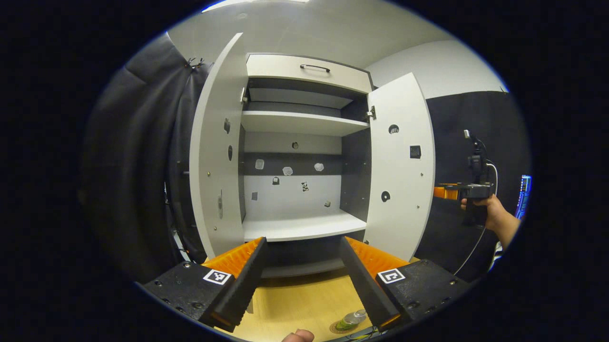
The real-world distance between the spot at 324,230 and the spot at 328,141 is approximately 49.1 centimetres.
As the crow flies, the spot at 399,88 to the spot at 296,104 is 50.9 centimetres.
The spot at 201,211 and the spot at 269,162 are 53.9 centimetres apart.
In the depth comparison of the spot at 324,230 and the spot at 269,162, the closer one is the spot at 324,230.
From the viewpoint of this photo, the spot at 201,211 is 15.5 centimetres away.
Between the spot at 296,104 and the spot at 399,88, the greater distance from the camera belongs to the spot at 296,104.
